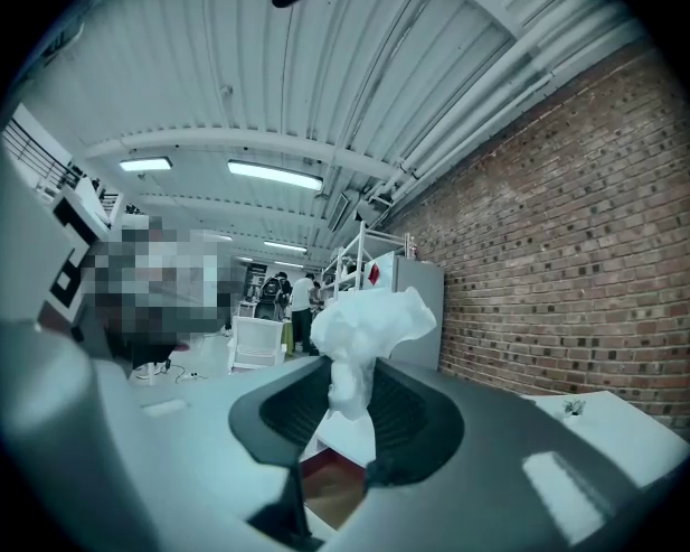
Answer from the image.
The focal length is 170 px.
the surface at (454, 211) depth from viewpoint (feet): 4
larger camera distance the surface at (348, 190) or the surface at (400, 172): surface at (348, 190)
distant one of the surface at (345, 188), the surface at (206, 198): surface at (206, 198)
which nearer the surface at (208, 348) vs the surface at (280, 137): surface at (280, 137)
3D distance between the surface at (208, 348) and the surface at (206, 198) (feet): 10
